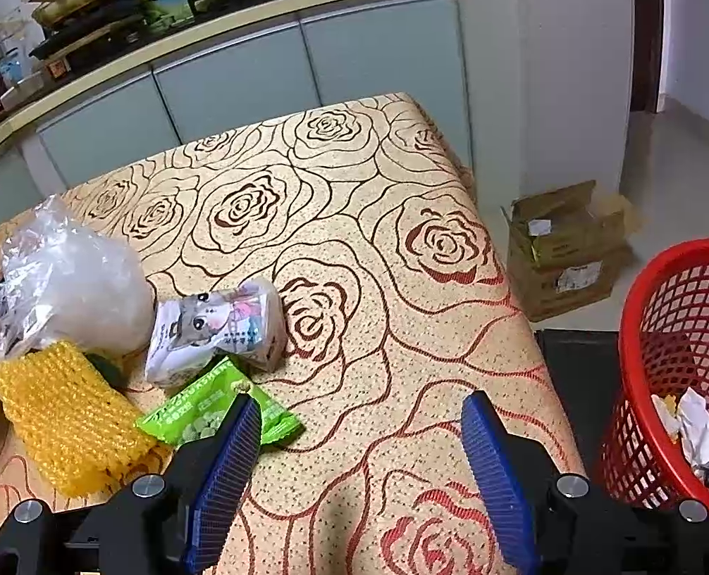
Query: The white printed packet seen at (218, 327) — depth? In centimeters, please. Digits only.
Result: 19.5
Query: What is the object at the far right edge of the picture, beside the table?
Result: A red plastic basket
Query: distance from the green snack packet seen at (202, 411) to the white printed packet seen at (218, 327)? In centimeters, please. Digits only.
Result: 4.0
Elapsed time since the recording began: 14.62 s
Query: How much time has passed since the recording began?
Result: 14.62 seconds have passed since the recording began.
Query: From the viewpoint of this shot, is the cardboard box seen at (569, 250) under 40 centimeters away?
Result: no
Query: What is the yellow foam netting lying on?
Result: The table with the rose-patterned cloth
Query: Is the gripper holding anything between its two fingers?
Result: No, nothing is between them
